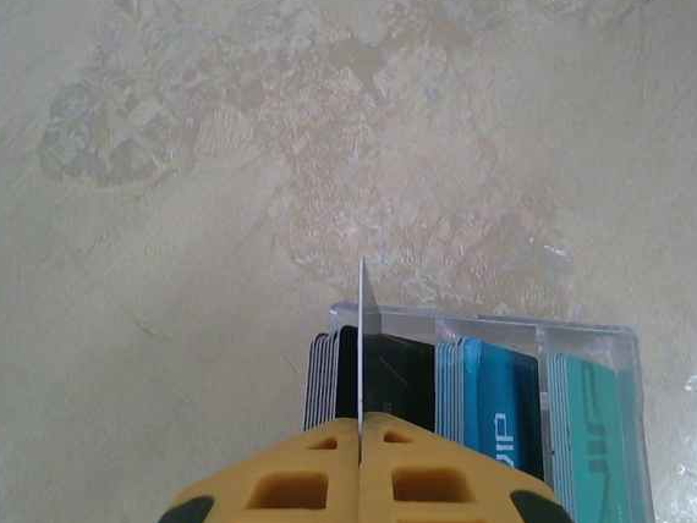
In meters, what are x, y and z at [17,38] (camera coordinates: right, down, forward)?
(-0.183, -0.124, 0.263)

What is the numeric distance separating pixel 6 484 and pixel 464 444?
0.185 m

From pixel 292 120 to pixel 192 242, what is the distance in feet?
0.256

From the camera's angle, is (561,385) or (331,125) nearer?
(561,385)

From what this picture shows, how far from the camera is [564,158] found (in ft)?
0.739

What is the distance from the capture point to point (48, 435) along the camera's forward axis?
7.76 inches

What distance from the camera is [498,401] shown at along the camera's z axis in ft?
0.491

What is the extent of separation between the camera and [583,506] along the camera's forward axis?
0.140 meters

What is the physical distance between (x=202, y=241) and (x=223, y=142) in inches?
2.06

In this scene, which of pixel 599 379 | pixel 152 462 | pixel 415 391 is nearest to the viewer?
pixel 415 391

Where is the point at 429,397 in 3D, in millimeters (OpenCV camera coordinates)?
(23, 39, 136)

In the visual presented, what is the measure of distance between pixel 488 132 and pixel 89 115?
0.202 metres

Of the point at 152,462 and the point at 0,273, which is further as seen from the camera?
the point at 0,273

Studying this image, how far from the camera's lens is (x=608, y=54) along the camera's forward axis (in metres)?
0.242

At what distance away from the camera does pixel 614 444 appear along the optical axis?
156 mm

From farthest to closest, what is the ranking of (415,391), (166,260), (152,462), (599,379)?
(166,260) > (152,462) > (599,379) > (415,391)

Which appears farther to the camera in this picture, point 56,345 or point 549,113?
point 549,113

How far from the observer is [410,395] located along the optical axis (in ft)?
0.434

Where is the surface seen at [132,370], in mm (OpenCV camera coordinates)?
(-92, 47, 204)

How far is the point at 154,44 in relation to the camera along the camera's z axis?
25.7 cm

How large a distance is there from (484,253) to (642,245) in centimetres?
7.1

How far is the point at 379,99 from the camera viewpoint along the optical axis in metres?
0.240

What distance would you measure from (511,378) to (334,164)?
128mm
